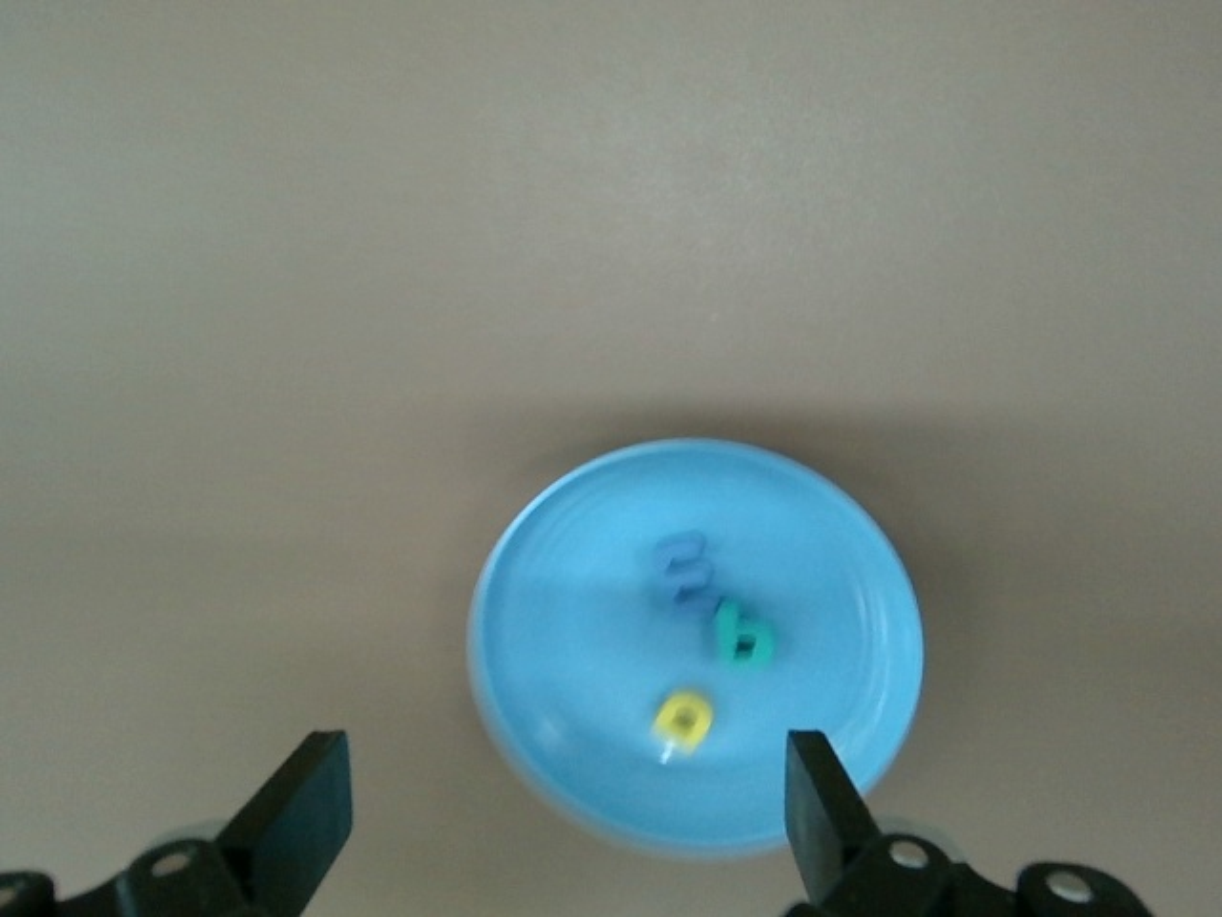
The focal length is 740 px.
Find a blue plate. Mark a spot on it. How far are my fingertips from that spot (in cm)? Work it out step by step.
Where the fingertips would meet: at (570, 746), depth ≈ 16.4 cm
Blue plate: at (573, 553), depth ≈ 34.0 cm
Forward = object depth - fingertip depth = 34.0 - 16.4 = 17.6 cm
Right of the fingertips ≈ -0.9 cm
Down from the fingertips ≈ -2.3 cm
Straight-line distance = √(forward² + right² + down²) = √(17.6² + (-0.9)² + (-2.3)²) = 17.8 cm
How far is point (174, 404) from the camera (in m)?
0.351
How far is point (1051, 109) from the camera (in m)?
0.280
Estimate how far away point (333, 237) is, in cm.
32.4
